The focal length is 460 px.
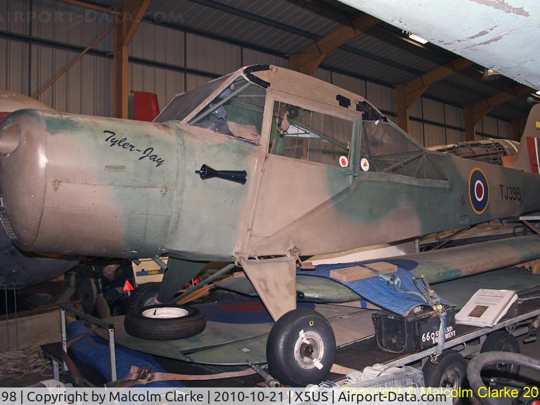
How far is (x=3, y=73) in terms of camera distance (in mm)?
13481

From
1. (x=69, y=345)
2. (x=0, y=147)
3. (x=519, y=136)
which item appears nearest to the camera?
(x=0, y=147)

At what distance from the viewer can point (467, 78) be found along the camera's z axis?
2429 centimetres

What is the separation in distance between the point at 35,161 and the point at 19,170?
0.15 metres

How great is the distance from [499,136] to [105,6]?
27.6 m

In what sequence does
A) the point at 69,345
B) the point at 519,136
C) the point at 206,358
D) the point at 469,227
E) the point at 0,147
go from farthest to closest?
1. the point at 519,136
2. the point at 469,227
3. the point at 69,345
4. the point at 206,358
5. the point at 0,147

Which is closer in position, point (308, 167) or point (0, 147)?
point (0, 147)

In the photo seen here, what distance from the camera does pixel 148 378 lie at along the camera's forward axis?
324 cm

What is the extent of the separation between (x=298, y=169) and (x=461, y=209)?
9.76 ft

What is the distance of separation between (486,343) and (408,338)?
149 centimetres

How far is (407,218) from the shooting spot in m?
5.22

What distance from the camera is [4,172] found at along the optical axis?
3.11 m

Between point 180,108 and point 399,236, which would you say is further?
point 399,236

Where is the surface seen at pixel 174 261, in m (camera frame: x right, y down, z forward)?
(-0.97, 0.60, 4.73)

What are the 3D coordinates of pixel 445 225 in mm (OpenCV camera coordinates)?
(2212, 288, 5784)

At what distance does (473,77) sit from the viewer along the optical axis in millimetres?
24268

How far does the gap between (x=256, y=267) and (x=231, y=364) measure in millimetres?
779

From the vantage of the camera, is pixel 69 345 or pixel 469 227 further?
pixel 469 227

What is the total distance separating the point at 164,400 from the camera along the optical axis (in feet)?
10.0

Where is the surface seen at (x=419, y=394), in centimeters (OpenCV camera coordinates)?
(97, 125, 299)

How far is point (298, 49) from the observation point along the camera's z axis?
18.6 metres

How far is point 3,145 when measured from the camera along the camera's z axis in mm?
3133

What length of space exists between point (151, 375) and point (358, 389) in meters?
1.45
